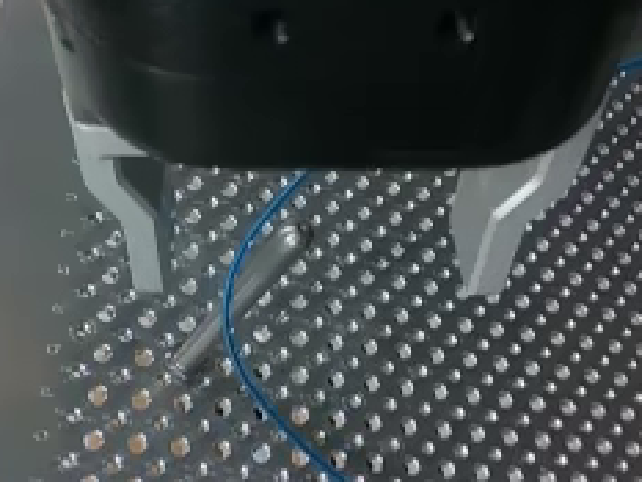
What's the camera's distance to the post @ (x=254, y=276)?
roughly 0.300 m
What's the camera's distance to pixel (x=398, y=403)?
roughly 0.442 m
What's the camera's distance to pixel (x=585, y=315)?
roughly 0.518 m
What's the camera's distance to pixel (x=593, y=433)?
roughly 0.482 m
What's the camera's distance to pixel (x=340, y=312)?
roughly 0.450 m
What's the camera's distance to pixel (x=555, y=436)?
roughly 0.471 m
